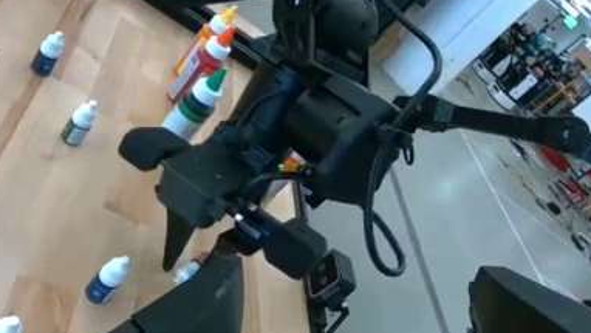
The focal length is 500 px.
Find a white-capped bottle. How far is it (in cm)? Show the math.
Position in the image: (84, 116)
Endpoints: (68, 143), (94, 101)
Span in pixels = √((94 − 68)² + (143 − 101)²) = 49 px
True span ≈ 4.4 cm
Depth = focal length × true span ÷ span in pixels = 500 × 4.4 ÷ 49 = 44.9 cm
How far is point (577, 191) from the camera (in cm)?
460.9
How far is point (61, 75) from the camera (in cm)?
49.3
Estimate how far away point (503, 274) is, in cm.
9.7
